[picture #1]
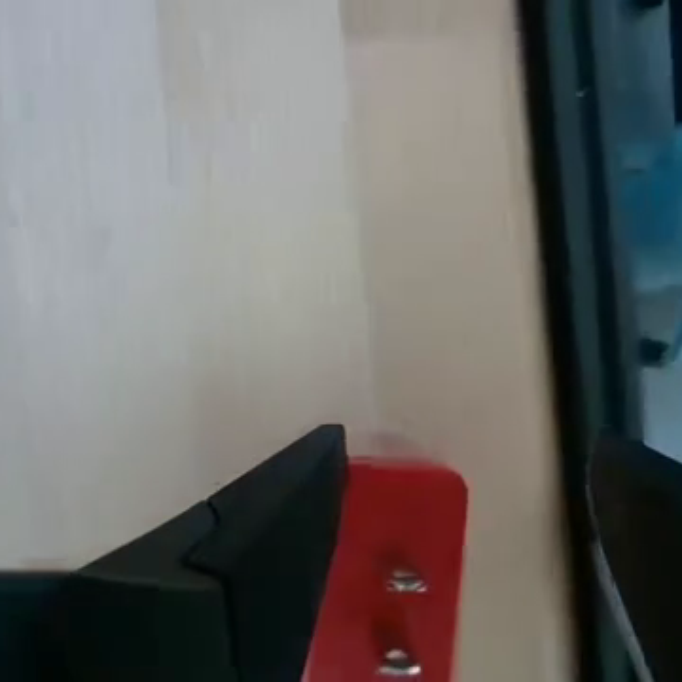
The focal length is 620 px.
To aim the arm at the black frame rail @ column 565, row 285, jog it 35 millimetres to the right and 12 millimetres up.
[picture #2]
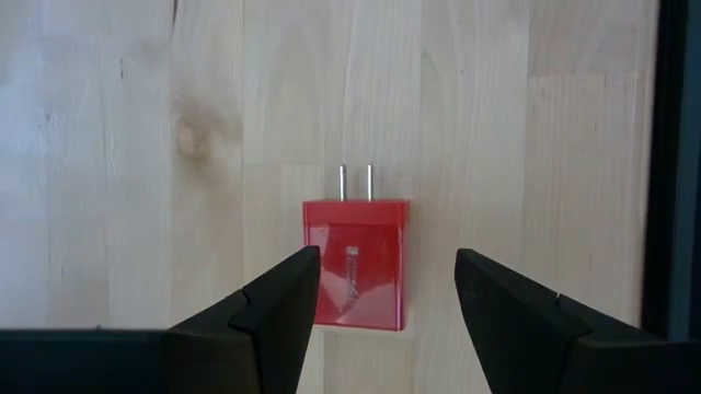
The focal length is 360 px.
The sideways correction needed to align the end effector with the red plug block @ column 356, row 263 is 9 millimetres to the left.
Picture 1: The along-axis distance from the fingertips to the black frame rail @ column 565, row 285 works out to 75 millimetres.
